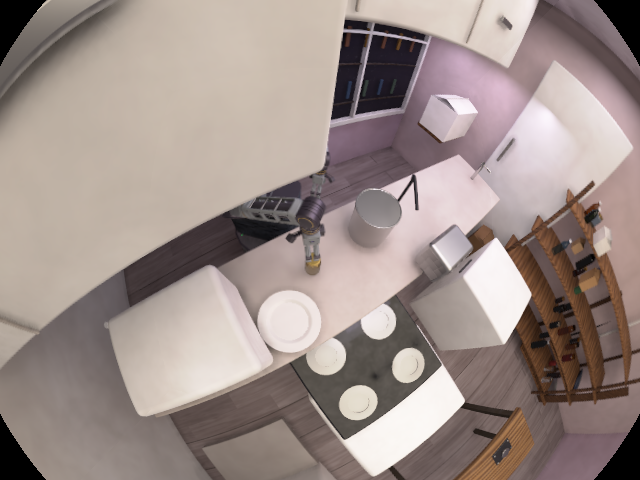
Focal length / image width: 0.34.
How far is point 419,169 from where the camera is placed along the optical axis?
2694 millimetres

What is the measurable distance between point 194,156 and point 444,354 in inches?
91.95

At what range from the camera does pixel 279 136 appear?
0.847 ft

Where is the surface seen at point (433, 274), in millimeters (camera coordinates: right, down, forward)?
(568, 173, 990)

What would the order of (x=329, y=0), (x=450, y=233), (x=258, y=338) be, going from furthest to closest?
(x=450, y=233)
(x=258, y=338)
(x=329, y=0)

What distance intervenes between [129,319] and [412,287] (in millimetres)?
2159

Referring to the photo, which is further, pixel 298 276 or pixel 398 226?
pixel 398 226

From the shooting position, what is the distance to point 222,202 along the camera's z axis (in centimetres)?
29.7

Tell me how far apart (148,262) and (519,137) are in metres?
3.79

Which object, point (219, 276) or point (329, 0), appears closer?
point (329, 0)

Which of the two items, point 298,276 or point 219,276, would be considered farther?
point 298,276

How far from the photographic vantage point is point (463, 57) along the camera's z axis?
4.247 ft

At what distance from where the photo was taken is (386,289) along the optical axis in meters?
1.02

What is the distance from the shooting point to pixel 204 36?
0.355ft

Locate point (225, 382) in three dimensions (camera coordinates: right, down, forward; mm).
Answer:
(-281, 424, 515)

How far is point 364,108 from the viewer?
75.16 inches

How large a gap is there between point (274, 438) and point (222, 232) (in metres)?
1.98

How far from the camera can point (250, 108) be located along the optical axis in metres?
0.20

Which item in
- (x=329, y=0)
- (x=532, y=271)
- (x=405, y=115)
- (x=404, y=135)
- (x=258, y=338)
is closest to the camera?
(x=329, y=0)

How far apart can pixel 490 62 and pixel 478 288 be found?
2029 millimetres

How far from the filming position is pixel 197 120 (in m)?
0.18

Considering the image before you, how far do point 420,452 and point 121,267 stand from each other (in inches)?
99.40

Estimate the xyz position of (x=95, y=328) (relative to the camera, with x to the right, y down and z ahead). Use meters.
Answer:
(-1.770, 0.698, 0.970)
